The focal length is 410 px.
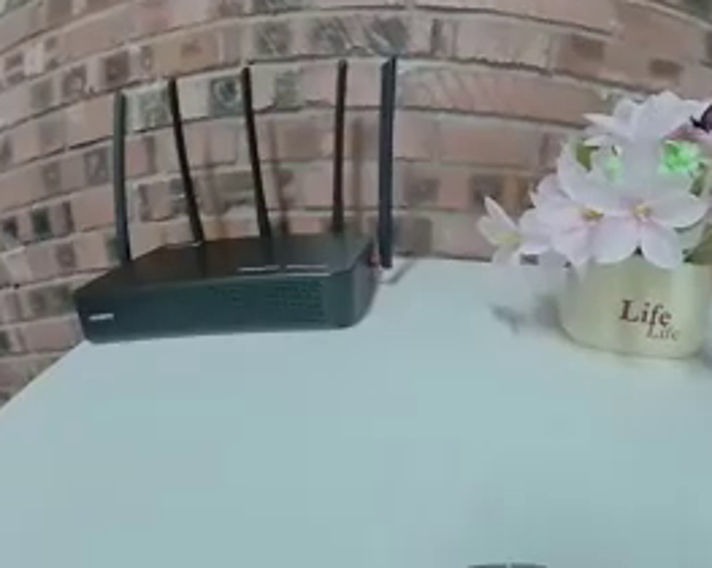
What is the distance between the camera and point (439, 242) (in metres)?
0.549

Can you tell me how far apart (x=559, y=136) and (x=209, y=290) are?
0.425 metres

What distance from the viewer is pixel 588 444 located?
16.9cm

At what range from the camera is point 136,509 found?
16.8 centimetres

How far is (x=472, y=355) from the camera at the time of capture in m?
0.273

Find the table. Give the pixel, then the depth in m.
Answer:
[180,531], 0.153 m

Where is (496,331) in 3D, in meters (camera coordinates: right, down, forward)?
(0.109, 0.034, 0.313)

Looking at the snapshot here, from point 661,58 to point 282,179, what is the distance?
49.6cm

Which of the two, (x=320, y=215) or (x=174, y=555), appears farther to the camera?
(x=320, y=215)

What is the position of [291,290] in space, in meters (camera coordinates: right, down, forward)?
(-0.048, 0.004, 0.328)

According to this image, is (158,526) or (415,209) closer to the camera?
(158,526)

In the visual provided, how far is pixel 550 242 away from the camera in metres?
0.242

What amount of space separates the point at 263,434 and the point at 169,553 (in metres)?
0.078

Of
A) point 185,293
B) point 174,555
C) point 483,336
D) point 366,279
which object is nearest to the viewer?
point 174,555

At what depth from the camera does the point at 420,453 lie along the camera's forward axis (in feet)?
0.593

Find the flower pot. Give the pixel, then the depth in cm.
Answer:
(634, 309), 24.9 cm

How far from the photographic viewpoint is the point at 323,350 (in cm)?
30.1

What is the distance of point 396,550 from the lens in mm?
129

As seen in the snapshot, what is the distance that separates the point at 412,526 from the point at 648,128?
0.850ft
